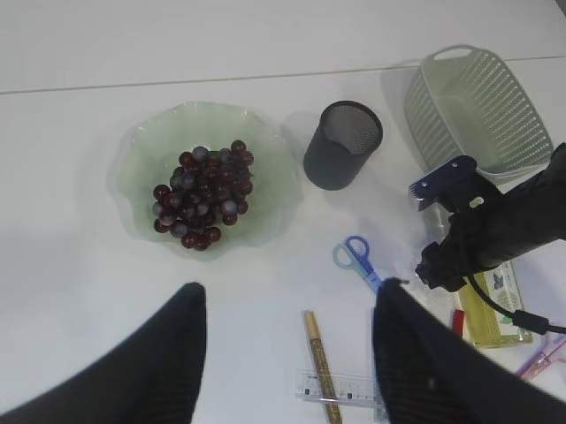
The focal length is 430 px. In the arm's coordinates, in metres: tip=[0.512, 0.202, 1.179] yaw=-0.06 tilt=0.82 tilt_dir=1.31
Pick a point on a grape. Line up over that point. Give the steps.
Grape: pixel (162, 190)
Where the gripper would land: (210, 377)
Offset right in the image ≈ -0.072 m
Offset up in the image ≈ 0.189 m
Image right, in the arm's axes = (cos(yaw), sin(yaw)) = (cos(-0.06), sin(-0.06)) = (0.998, -0.060)
Image up, in the arm's axes = (-sin(yaw), cos(yaw)) = (0.060, 0.998)
Move = offset right * image right + offset up * image up = -0.072 * (0.998, -0.060) + 0.189 * (0.060, 0.998) = (-0.061, 0.193) m
Target = tip + move = (0.512, 0.202) + (-0.061, 0.193) = (0.451, 0.395) m
Distance to move = sqrt((-0.061)^2 + 0.193^2) = 0.202 m
Lined up to begin with (within 0.02 m)? 0.202 >= 0.02, so no
